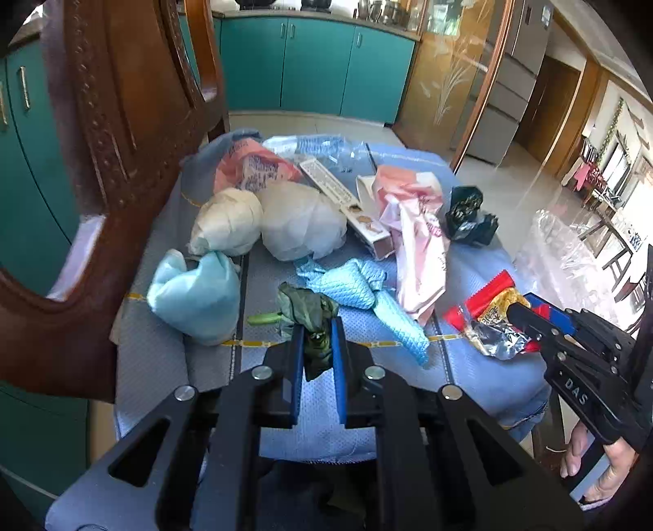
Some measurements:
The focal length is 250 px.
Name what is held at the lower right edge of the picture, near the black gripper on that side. A person's hand
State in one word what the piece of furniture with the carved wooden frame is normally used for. Sitting
How far from the camera would you say the crumpled dark green wrapper at 310,315 is, in centimeters? Just the number. 11.1
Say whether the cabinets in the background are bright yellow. No, the cabinets are teal green.
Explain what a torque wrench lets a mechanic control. It lets a mechanic control how tightly a bolt or nut is turned.
Is the separation between point 509,189 and the camera under 70 cm? Write 1 for yes and 0 for no. 0
